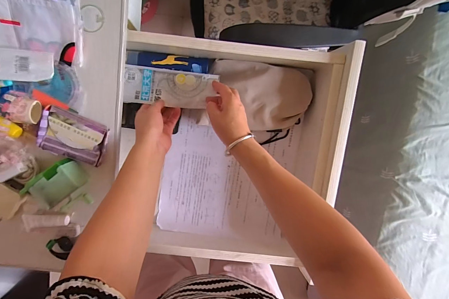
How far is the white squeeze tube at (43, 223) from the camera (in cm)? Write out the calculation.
Edges: (22, 221), (70, 221)
True span ~ 8.2 cm
Span in pixels = 70 - 22 = 48 px
Focal length ~ 240 px
Depth = focal length * true span / span in pixels = 240 * 8.2 / 48 = 41.0 cm
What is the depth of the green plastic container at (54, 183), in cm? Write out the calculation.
Edges: (35, 200), (83, 168)
True span ~ 9.3 cm
Span in pixels = sqrt((83 - 35)**2 + (200 - 168)**2) = 58 px
Depth = focal length * true span / span in pixels = 240 * 9.3 / 58 = 38.5 cm
